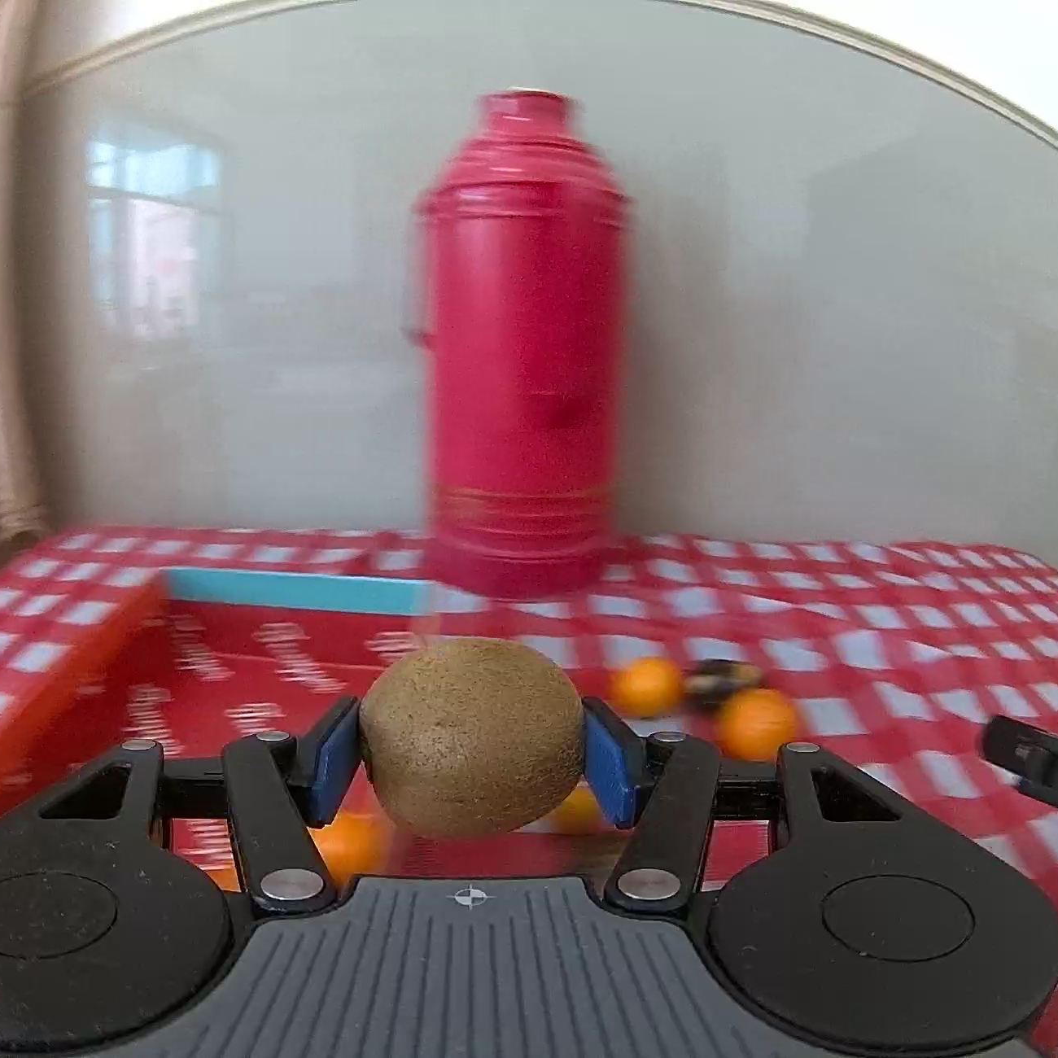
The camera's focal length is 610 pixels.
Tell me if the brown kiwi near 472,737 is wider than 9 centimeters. No.
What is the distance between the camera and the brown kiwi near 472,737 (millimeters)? It's 115 millimeters away.
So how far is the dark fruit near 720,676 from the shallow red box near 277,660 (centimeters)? My estimate is 25.4 centimeters.
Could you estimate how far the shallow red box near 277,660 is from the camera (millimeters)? Looks like 352 millimeters.
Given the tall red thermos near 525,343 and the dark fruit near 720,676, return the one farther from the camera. It would be the tall red thermos.
